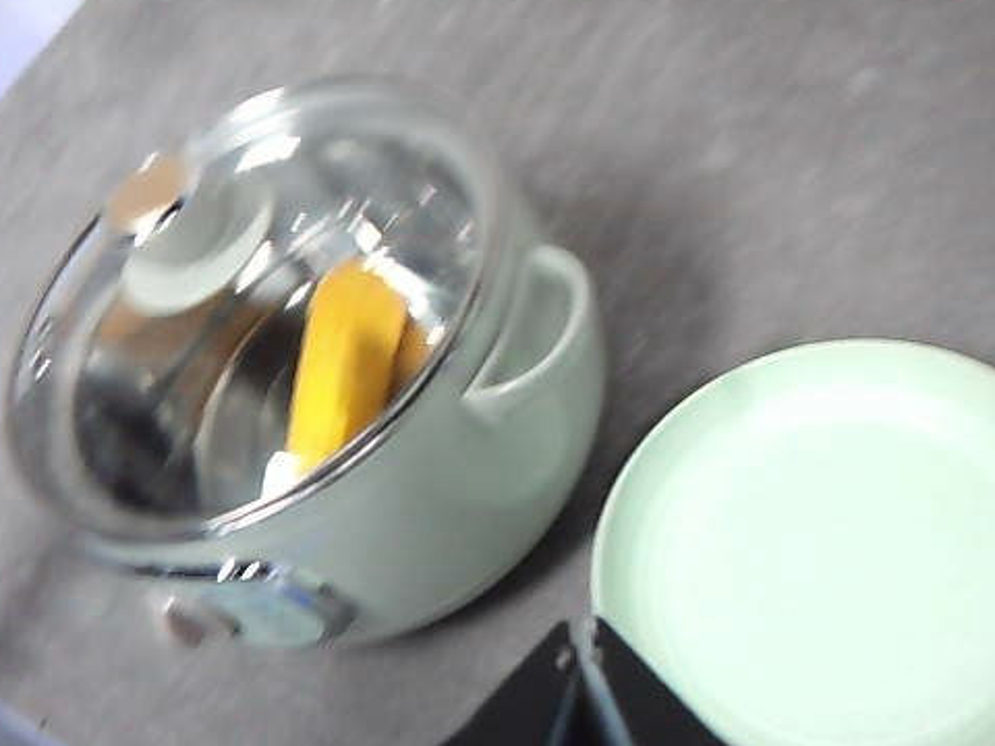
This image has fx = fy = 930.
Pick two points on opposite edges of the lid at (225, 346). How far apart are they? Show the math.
Real size ≈ 23.3 cm
Opposite edges: (93, 529), (407, 96)
Size in the image = sqrt((407 - 93)^2 + (529 - 96)^2) = 535 px
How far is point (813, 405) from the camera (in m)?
0.422
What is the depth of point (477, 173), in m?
0.393
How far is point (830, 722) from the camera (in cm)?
36.0
